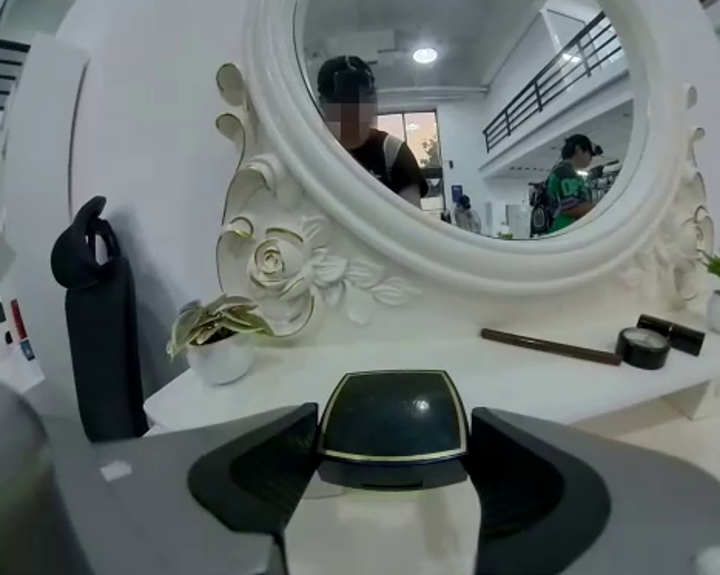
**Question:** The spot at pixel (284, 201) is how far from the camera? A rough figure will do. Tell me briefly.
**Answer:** I'd say 22cm.

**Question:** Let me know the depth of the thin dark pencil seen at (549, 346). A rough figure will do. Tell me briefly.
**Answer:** Estimated at 16cm.

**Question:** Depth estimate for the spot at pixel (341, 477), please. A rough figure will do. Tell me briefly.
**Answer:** That's 9cm.

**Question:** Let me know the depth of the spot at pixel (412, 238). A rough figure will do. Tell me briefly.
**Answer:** That's 19cm.

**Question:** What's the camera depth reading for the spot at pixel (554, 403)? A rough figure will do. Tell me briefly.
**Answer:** That's 11cm.

